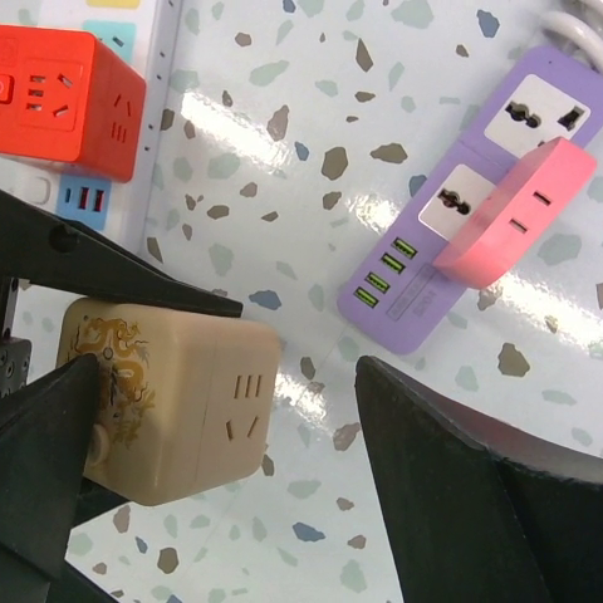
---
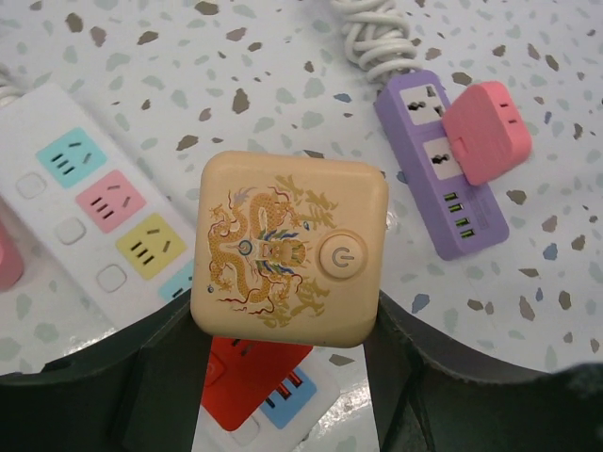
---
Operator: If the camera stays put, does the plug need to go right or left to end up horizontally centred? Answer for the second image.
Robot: right
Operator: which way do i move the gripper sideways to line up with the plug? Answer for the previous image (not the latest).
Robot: right
